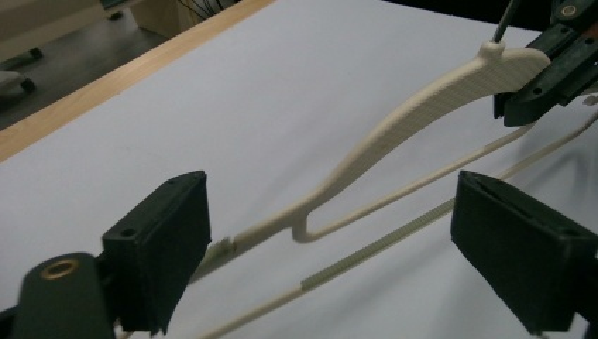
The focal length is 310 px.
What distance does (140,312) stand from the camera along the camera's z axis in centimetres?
6.7

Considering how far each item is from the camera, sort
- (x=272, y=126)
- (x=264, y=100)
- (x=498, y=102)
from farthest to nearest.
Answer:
1. (x=264, y=100)
2. (x=272, y=126)
3. (x=498, y=102)

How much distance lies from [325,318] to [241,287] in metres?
0.062

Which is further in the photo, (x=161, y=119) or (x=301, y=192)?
(x=161, y=119)

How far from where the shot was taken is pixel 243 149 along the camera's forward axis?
12.01 inches

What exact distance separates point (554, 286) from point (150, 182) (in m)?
0.293

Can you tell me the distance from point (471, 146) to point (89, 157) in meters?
0.378

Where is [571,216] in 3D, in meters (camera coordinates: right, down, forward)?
(0.210, 0.036, 0.234)

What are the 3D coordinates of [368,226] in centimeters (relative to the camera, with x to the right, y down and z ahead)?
(5.4, 4.5, 24.0)

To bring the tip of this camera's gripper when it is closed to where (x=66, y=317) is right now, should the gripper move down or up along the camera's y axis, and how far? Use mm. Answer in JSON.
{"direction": "down", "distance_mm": 17}

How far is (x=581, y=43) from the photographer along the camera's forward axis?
0.128 m

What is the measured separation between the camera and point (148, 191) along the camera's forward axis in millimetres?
278

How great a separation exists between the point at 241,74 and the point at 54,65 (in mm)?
1813

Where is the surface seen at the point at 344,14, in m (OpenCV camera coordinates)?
(0.071, -0.242, 0.476)

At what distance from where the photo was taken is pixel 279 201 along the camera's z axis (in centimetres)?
26.2

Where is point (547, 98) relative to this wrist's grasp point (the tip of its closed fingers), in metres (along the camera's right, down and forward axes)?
(0.099, -0.039, 0.019)

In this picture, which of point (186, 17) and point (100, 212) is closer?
point (100, 212)

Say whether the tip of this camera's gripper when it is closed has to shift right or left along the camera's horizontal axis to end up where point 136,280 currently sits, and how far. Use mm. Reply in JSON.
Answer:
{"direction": "left", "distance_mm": 44}

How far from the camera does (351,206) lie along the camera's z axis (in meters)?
0.254

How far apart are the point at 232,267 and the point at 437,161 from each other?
20.0cm

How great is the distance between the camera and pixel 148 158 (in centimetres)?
30.4

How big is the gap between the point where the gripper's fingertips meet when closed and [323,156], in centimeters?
18.0

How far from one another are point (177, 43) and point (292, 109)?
0.283 metres

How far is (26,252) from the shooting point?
0.246 m

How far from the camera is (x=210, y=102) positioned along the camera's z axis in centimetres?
35.6

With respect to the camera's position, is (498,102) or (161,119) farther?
(161,119)

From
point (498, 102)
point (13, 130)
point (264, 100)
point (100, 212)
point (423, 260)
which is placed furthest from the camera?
point (13, 130)
